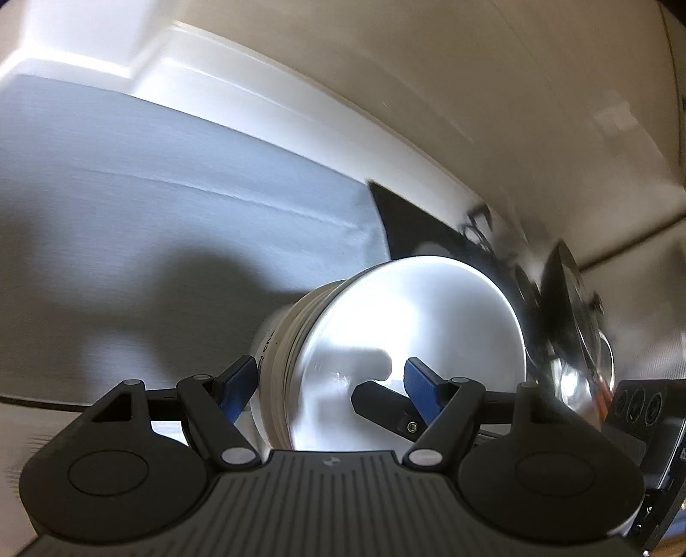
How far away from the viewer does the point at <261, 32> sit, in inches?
Approximately 12.2 in.

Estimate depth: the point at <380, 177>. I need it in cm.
Approximately 49.7 cm.

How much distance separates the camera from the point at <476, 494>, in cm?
Approximately 4.6 cm.

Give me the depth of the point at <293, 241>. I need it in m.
Approximately 0.323 m.

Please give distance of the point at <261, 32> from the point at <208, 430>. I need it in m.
Approximately 0.445 m.

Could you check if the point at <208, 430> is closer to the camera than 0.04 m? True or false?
False.

